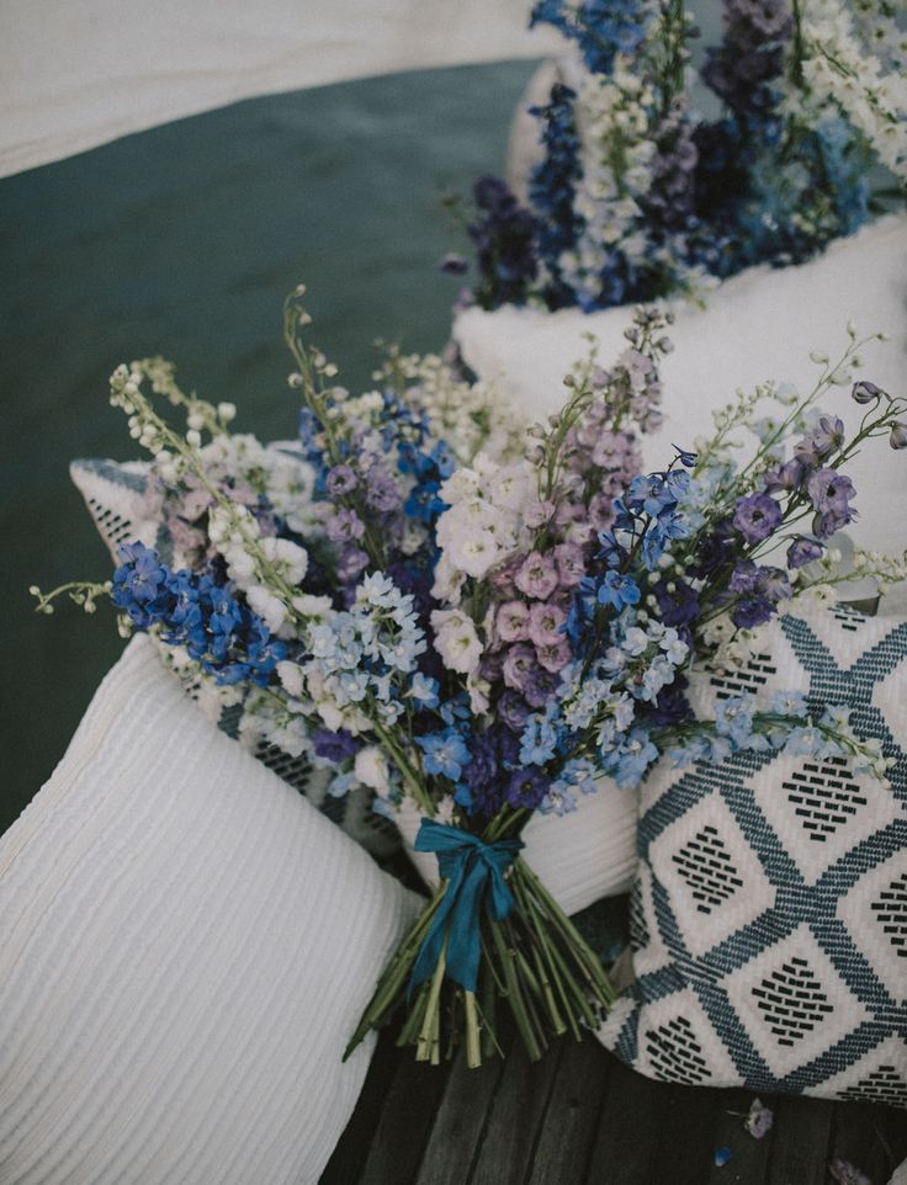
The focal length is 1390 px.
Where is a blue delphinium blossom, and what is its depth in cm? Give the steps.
Position in the image: (556, 189)
Edges: (553, 307), (558, 83)
Span in the image = √((558 - 553)² + (307 - 83)²) = 224 px
Real span ≈ 24.5 cm
Depth = focal length · real span / span in the image = 1390 · 24.5 / 224 = 152.0 cm
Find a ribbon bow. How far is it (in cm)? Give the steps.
Position in the image: (462, 899)
Edges: (449, 976), (475, 835)
Span in the image = √((475 - 449)² + (976 - 835)²) = 143 px
Real span ≈ 12.3 cm
Depth = focal length · real span / span in the image = 1390 · 12.3 / 143 = 119.6 cm
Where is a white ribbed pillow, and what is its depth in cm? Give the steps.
Position in the image: (565, 846)
Edges: (407, 849), (634, 844)
Span in the image = √((634 - 407)² + (849 - 844)²) = 227 px
Real span ≈ 20.6 cm
Depth = focal length · real span / span in the image = 1390 · 20.6 / 227 = 126.1 cm
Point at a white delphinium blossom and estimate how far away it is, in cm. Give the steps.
Position in the image: (610, 173)
Edges: (595, 298), (622, 59)
Span in the image = √((622 - 595)² + (298 - 59)²) = 241 px
Real span ≈ 24.4 cm
Depth = focal length · real span / span in the image = 1390 · 24.4 / 241 = 140.7 cm
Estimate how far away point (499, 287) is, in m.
1.590
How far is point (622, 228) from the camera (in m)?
1.429
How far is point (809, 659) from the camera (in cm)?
112.0
